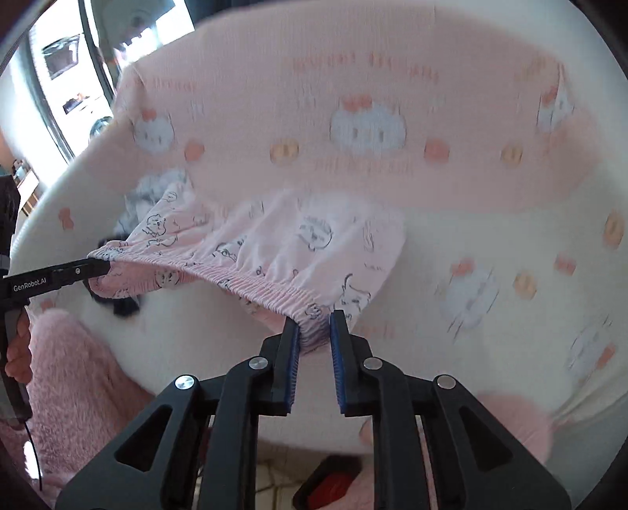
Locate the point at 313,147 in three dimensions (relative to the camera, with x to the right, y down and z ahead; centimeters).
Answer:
(0.2, -25.6, 51.5)

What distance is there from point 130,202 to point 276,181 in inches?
15.25

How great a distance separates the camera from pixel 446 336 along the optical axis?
0.298 m

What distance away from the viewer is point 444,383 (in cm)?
6.4

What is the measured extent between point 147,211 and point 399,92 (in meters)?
0.625

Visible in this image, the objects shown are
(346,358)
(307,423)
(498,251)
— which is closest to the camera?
(346,358)

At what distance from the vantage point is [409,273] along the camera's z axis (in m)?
0.363

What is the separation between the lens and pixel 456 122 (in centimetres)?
43.2

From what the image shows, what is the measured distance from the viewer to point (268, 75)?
438 millimetres

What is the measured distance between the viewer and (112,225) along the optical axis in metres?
0.446

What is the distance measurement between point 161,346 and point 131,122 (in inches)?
24.52

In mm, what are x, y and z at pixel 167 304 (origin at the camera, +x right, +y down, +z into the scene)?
(-264, 83, 375)

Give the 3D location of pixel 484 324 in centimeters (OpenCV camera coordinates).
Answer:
(26.7, 10.2, 29.6)

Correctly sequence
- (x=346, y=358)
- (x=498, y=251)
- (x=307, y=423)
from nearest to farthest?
(x=346, y=358), (x=307, y=423), (x=498, y=251)

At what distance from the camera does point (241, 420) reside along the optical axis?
52mm

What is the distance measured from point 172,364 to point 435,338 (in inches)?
15.84

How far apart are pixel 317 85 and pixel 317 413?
0.614 m

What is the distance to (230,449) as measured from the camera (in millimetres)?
42

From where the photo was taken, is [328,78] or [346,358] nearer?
[346,358]

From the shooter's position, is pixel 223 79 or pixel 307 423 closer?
pixel 307 423

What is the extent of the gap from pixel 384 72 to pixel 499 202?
39.3cm

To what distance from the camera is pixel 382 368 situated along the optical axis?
7.5 cm

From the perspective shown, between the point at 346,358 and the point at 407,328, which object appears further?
the point at 407,328
